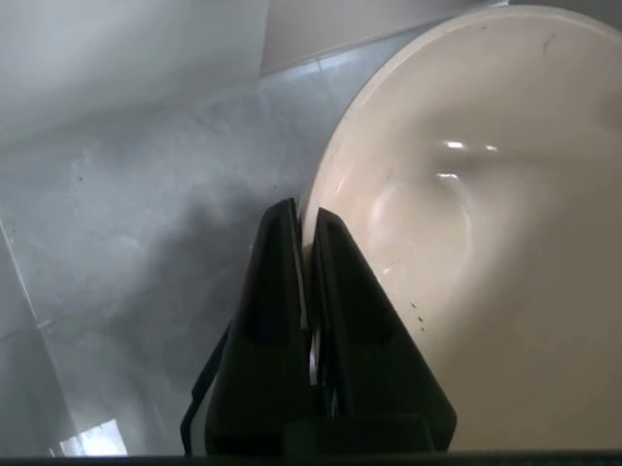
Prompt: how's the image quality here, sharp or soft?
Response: Fairly soft and slightly blurry.

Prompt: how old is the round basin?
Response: Can't tell its age from the photo.

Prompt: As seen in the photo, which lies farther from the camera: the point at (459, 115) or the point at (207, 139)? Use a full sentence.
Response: Between the point at (207, 139) and the point at (459, 115), the one that lies farther from the camera is the point at (207, 139).

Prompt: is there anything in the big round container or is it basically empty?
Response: It looks basically empty, with just a few small dark specks inside.

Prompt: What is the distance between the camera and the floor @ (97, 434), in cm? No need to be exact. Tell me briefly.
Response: The picture puts the floor @ (97, 434) at a depth of 67cm.

